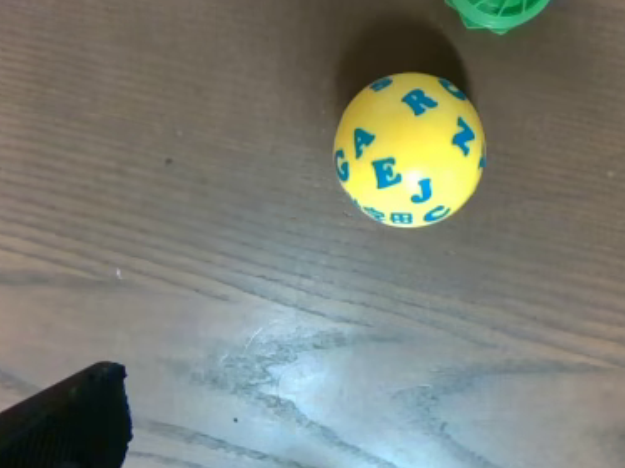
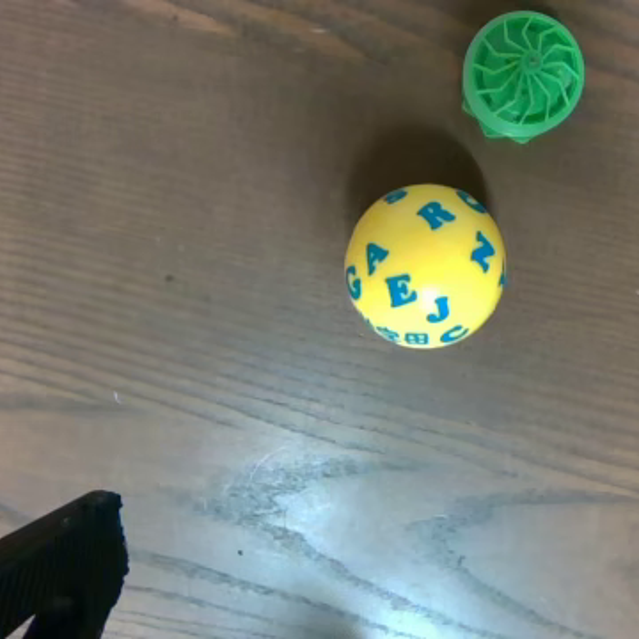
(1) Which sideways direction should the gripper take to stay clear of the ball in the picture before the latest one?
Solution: left
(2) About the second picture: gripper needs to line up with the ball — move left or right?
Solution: right
